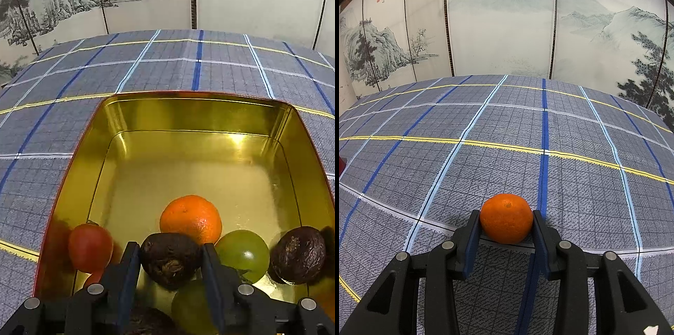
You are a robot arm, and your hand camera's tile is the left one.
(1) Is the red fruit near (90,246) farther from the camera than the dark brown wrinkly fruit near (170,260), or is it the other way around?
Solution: the red fruit
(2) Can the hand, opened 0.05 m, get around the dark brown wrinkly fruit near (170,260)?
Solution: yes
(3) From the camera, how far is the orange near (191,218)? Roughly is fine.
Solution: roughly 0.13 m
